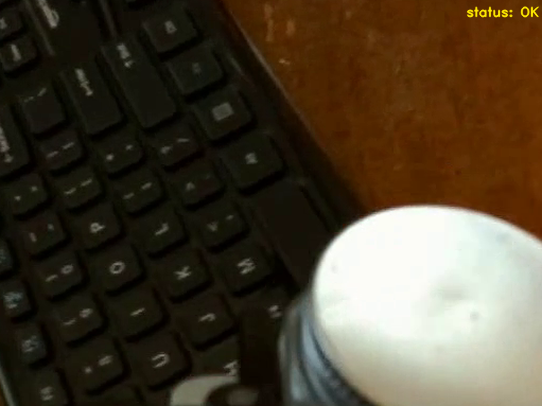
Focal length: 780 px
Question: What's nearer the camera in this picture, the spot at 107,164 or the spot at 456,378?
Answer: the spot at 456,378

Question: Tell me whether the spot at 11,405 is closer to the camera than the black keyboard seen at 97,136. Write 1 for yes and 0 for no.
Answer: 1

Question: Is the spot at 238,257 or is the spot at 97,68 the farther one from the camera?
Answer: the spot at 97,68

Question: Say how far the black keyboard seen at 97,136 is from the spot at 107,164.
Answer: 15 mm

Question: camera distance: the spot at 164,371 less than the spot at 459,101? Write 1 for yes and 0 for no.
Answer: 1

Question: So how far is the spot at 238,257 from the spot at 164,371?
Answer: 44 mm

